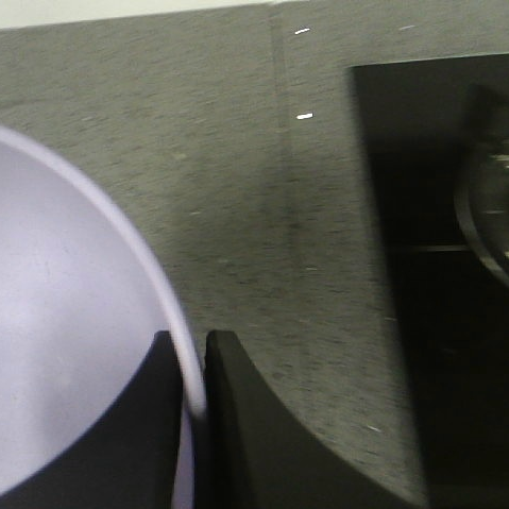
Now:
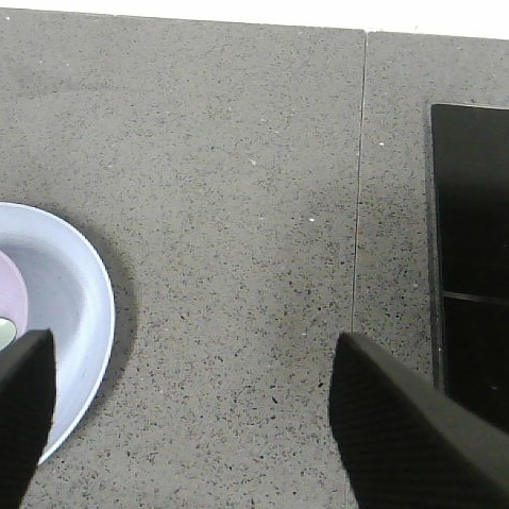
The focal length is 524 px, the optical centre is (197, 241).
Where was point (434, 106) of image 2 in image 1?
[353, 69]
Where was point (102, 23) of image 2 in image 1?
[8, 38]
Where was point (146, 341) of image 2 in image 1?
hidden
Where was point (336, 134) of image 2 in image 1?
[259, 113]
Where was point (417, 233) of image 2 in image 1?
[352, 201]
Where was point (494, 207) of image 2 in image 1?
[423, 162]
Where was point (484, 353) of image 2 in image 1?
[431, 311]
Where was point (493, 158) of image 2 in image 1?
[416, 112]
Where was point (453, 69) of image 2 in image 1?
[366, 28]
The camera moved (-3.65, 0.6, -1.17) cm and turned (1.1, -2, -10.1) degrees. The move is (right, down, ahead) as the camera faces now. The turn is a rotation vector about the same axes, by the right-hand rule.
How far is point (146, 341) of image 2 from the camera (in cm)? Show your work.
Same point in image 1: hidden, so can't triangulate
Estimated depth ≈ 38.2 cm
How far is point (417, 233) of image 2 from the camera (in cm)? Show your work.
Same point in image 1: (352, 201)
Lens distortion: small
With the camera's turn undone = (352, 201) rotated by (-1.1, 2, 10.1) degrees = (376, 240)
Parallax in x = 376 − 417 = -41 px
Pixels from centre = 376 − 197 = 179 px
Depth = (focal length × move right − pixels from centre × move ahead) ÷ parallax = (524 × (-3.65) − 179 × (-1.17)) ÷ (-41) = (-1912.6 − (-209.43)) ÷ (-41) = -1703.17 ÷ (-41) = 41.5 cm
